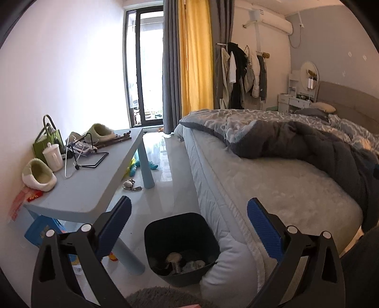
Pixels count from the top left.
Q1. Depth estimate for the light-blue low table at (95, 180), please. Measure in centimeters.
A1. 40.2

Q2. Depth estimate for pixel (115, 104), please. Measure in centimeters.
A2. 167.1

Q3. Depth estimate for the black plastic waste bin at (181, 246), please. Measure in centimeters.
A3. 58.3

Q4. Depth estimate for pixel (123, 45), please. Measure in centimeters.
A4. 163.6

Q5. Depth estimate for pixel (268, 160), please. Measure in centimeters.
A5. 51.4

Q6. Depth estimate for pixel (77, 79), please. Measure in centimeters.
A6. 76.6

